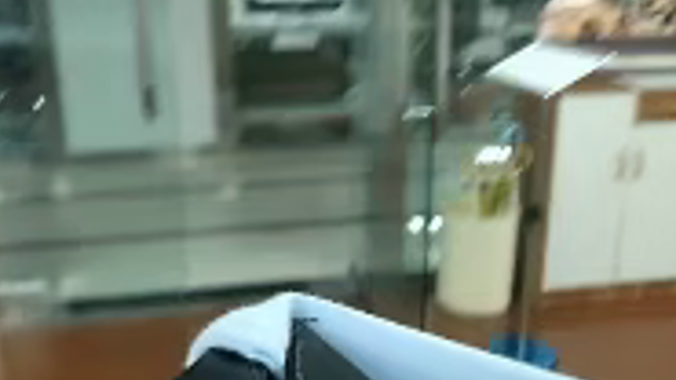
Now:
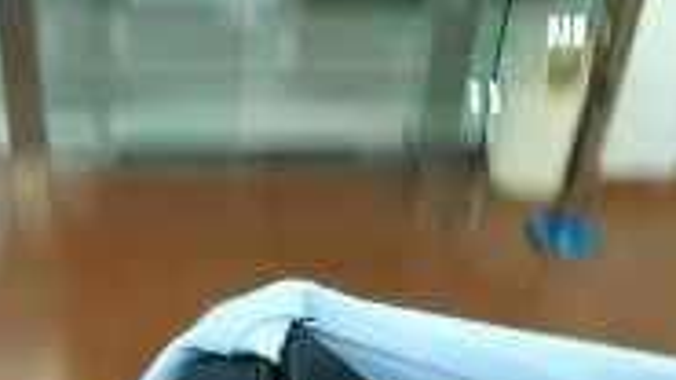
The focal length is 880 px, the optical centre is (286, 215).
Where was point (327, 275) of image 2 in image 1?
out of view
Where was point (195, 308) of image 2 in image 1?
out of view
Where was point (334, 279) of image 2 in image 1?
out of view
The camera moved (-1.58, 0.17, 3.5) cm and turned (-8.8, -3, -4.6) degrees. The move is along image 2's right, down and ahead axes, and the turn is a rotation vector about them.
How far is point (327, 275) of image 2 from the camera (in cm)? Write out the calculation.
Match in image 1: out of view, so can't triangulate
Estimated depth ≈ 203.4 cm
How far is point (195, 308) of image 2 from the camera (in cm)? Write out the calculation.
Match in image 1: out of view, so can't triangulate
Estimated depth ≈ 189.0 cm
